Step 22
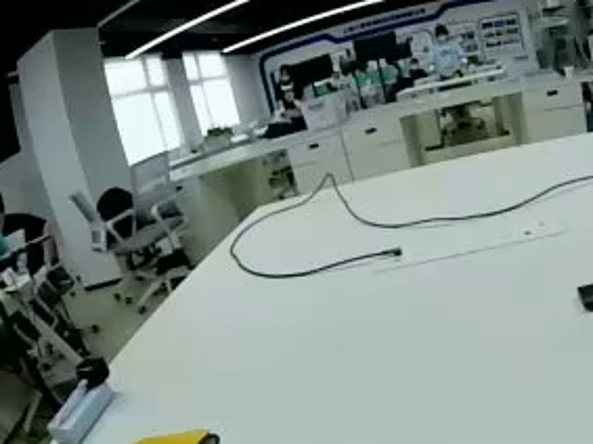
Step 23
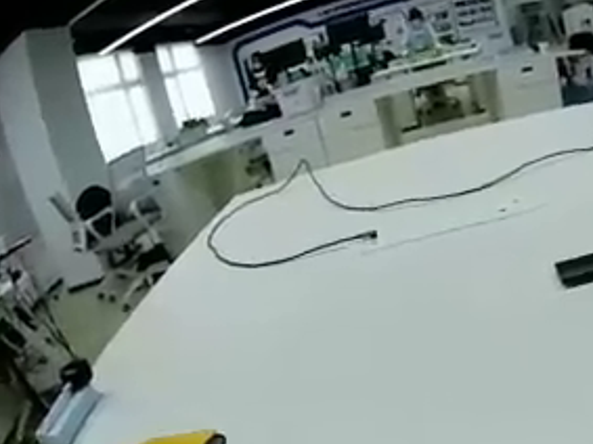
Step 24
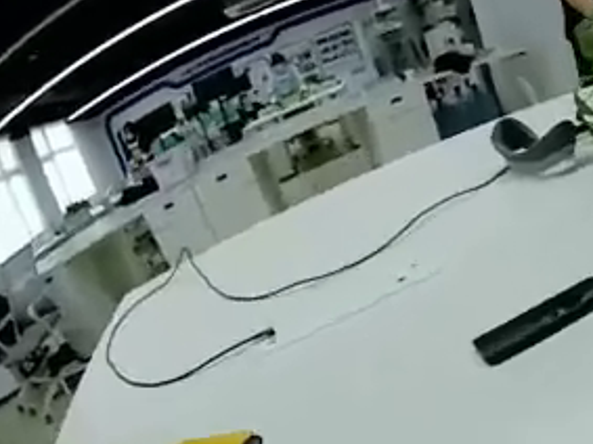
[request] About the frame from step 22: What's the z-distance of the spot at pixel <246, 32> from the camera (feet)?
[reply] 17.4 feet.
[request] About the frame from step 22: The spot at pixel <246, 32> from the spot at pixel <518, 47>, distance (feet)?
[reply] 10.9 feet.
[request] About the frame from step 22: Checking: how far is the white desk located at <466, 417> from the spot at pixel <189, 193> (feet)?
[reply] 10.0 feet.
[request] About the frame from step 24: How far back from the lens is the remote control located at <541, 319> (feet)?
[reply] 1.2 feet.
